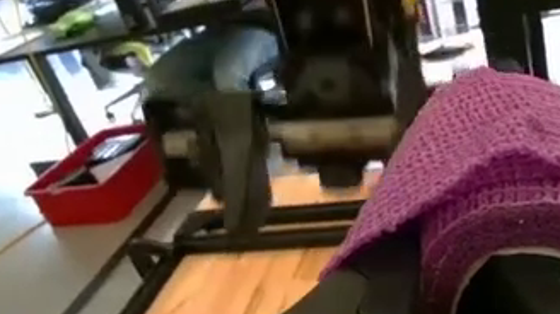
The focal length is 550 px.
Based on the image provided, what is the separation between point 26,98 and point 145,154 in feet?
5.598

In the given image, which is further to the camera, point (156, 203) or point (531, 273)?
point (156, 203)

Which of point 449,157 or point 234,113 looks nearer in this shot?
point 449,157

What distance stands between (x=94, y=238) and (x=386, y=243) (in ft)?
8.587

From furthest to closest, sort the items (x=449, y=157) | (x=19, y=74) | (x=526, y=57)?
(x=19, y=74), (x=526, y=57), (x=449, y=157)

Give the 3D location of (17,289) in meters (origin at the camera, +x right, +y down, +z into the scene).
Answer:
(-1.004, 0.513, 2.390)

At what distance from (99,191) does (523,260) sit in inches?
101.20

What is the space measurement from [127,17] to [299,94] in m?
2.086

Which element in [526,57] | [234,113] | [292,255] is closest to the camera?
[234,113]

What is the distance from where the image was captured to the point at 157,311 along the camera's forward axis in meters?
0.747

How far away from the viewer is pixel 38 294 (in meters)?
2.315

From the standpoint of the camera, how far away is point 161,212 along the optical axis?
2560mm

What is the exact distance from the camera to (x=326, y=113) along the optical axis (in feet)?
0.944

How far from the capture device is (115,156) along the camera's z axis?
9.051 ft

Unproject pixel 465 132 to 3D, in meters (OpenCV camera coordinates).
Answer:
(0.033, -0.004, 0.095)

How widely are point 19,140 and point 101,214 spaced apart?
5.238 ft

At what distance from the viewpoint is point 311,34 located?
27.8 centimetres

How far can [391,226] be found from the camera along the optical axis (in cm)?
8.4

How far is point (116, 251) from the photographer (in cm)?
239.1

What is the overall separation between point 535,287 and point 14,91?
173.32 inches

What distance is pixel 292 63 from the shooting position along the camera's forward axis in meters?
0.288

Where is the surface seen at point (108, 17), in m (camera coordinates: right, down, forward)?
(-0.702, -0.585, 2.435)
